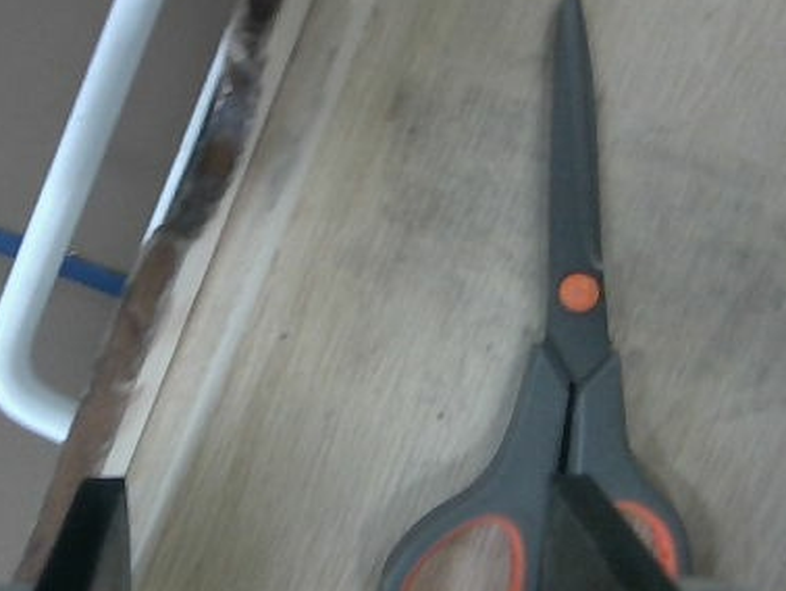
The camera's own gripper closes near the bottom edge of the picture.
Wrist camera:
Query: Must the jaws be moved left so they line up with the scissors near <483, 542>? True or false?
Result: False.
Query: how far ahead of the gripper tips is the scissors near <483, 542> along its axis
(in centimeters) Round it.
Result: 8 centimeters.
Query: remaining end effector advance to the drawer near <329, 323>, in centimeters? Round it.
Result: 10 centimeters.
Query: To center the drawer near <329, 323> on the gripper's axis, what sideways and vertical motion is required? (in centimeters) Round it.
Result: 1 centimeter to the right / 3 centimeters up.
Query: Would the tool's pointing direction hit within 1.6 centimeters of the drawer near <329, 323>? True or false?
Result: False.
